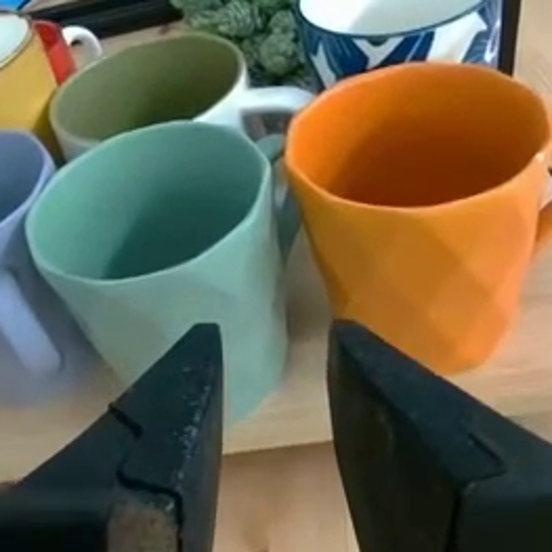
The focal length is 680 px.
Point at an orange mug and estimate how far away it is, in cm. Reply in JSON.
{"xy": [431, 213], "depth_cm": 20.1}
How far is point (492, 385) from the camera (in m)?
0.262
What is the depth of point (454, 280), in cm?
22.3
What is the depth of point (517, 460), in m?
0.064
